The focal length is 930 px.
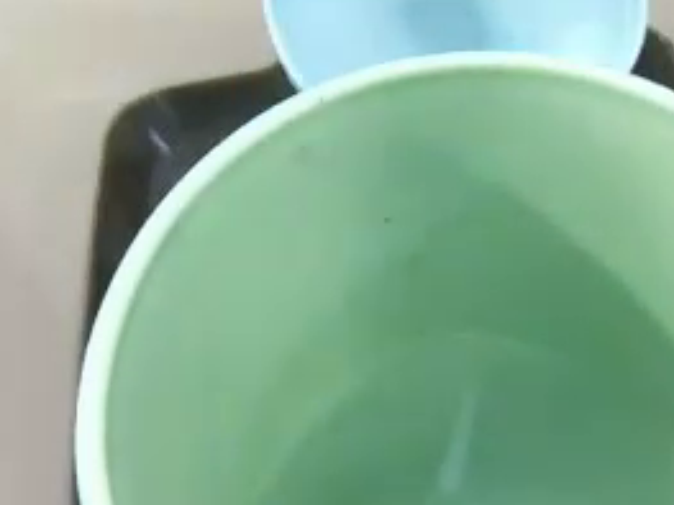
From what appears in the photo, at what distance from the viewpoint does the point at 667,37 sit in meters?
0.454

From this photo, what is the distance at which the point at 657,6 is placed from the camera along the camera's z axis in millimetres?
466

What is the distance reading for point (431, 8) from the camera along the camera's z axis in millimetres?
297

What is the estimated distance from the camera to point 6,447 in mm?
428

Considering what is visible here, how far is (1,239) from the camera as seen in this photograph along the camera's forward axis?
484mm

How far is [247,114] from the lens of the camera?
0.470 m

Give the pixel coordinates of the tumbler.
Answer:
(490,434)

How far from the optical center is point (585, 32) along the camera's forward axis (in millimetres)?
273
